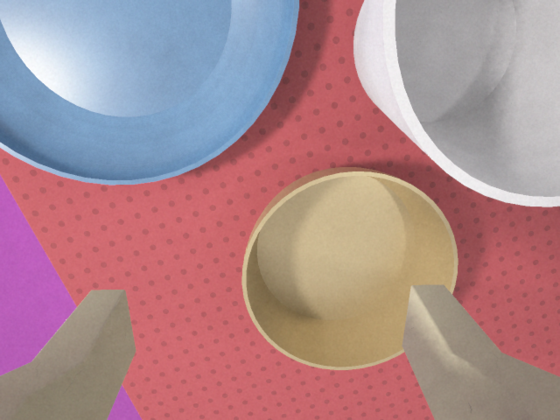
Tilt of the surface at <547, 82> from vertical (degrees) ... 9
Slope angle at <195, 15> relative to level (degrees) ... 0
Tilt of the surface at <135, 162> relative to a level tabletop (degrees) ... 36
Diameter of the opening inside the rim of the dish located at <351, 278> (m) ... 0.14
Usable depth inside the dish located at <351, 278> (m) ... 0.05
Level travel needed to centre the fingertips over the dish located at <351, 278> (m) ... 0.08
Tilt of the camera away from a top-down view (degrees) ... 18
